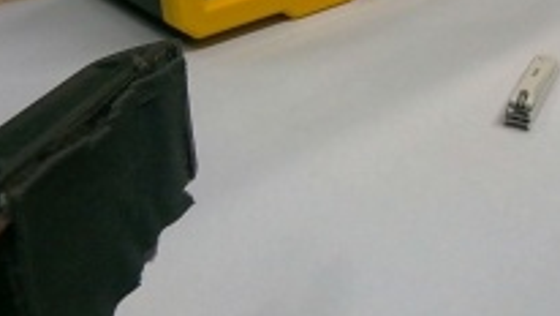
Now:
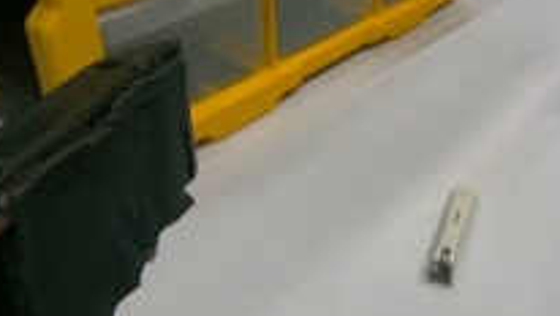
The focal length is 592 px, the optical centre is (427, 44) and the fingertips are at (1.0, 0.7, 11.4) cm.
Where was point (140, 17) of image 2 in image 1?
out of view
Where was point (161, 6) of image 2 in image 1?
out of view
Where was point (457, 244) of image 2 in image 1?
[536, 92]
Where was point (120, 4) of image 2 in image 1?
out of view
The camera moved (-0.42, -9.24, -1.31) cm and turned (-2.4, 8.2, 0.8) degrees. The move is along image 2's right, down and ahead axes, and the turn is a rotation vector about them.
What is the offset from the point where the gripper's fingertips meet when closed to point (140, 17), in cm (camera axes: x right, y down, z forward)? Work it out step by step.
In image 1: out of view, so can't triangulate
Depth by eye ≈ 30.6 cm
Right of the camera = (x - centre x) · depth / focal length = (140 - 427) · 30.6 / 592 = -14.8 cm
Down from the camera = (y - centre y) · depth / focal length = (17 - 44) · 30.6 / 592 = -1.4 cm
From the fingertips = (right, down, depth) - fingertips = (-14.8, -1.4, 30.6) - (1.0, 0.7, 11.4) = (-15.8, -2.1, 19.2) cm
Between the fingers? no
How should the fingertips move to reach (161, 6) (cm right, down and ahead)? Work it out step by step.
In image 1: out of view, so can't triangulate
Depth by eye ≈ 31.7 cm
Right of the camera = (x - centre x) · depth / focal length = (161 - 427) · 31.7 / 592 = -14.2 cm
Down from the camera = (y - centre y) · depth / focal length = (6 - 44) · 31.7 / 592 = -2.0 cm
From the fingertips = (right, down, depth) - fingertips = (-14.2, -2.0, 31.7) - (1.0, 0.7, 11.4) = (-15.2, -2.7, 20.3) cm
Between the fingers? no
